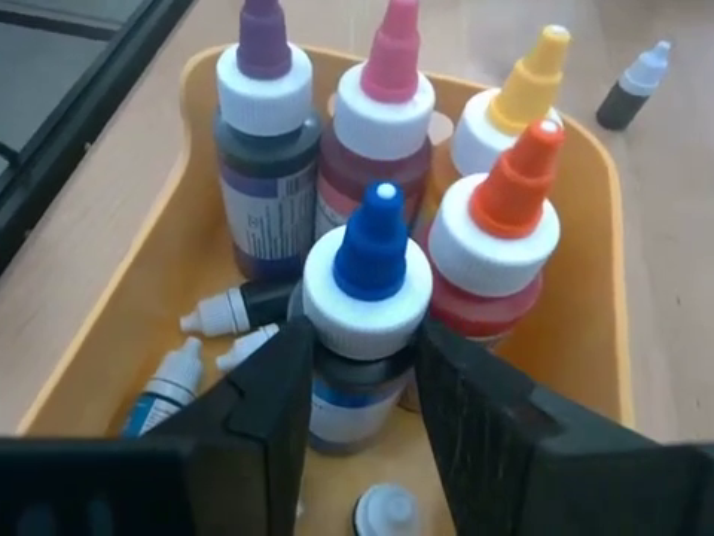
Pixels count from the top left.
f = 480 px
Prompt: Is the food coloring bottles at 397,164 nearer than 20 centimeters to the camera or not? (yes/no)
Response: Yes

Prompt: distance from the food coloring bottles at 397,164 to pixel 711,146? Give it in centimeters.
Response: Approx. 24.1 centimeters

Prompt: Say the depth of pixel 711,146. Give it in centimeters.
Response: Approx. 28.1 centimeters

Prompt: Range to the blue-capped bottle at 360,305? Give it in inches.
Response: Approx. 3.8 inches

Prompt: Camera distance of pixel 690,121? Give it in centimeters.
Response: Approx. 29.2 centimeters

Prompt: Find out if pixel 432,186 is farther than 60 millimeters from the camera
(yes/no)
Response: Yes

